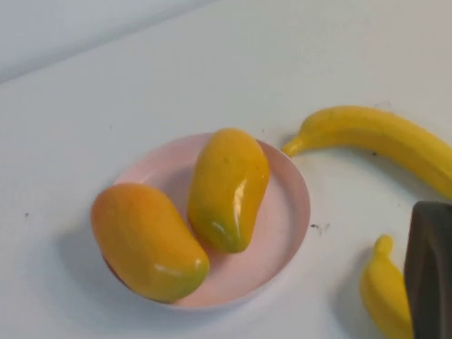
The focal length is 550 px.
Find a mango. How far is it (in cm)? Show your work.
Position in the image: (146, 241)
Edge pixels: (109, 267), (181, 219)
Apparent span = sqrt((181 - 109)**2 + (267 - 219)**2) = 87 px
Actual span ~ 6.5 cm
Depth = focal length * actual span / apparent span = 550 * 6.5 / 87 = 41.1 cm
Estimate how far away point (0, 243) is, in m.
0.496
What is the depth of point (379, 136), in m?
0.497
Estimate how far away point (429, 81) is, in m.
0.559
